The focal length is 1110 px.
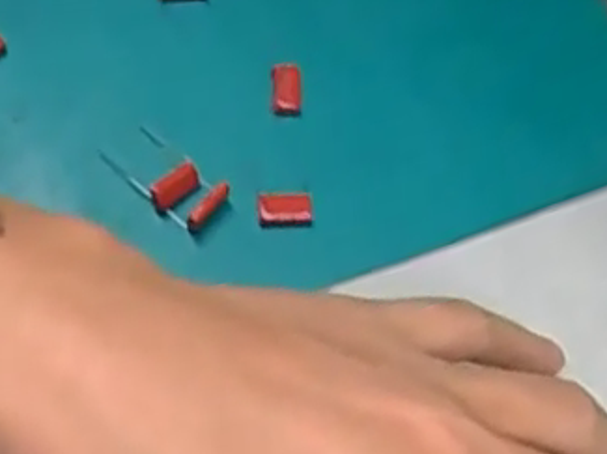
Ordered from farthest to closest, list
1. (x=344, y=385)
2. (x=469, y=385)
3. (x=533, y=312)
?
1. (x=533, y=312)
2. (x=469, y=385)
3. (x=344, y=385)

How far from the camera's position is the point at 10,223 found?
0.745 ft

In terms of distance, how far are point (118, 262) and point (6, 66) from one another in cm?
14.3

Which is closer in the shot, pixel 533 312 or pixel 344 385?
pixel 344 385

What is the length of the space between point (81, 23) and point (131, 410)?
19.1 cm

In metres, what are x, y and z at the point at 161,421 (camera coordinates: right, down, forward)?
(-0.026, 0.035, 0.201)

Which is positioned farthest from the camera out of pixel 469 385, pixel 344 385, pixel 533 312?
pixel 533 312

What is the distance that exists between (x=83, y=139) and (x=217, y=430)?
156 mm

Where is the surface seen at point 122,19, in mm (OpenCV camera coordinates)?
(-59, -67, 357)

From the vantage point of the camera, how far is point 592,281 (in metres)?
0.33

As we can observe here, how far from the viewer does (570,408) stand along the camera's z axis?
256mm

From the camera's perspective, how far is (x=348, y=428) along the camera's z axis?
218 millimetres

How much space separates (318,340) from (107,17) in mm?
168

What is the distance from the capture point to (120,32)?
35.6 cm

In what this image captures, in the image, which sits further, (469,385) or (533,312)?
(533,312)

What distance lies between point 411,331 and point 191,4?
150 mm

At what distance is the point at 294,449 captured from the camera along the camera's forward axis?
0.21 meters

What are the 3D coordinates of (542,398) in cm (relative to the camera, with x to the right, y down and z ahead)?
(5.4, 3.9, 25.4)

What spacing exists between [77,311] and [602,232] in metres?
0.18

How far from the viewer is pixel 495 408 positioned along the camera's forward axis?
0.25 m

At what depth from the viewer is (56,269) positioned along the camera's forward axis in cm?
21.9

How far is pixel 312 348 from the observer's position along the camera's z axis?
23.1 cm
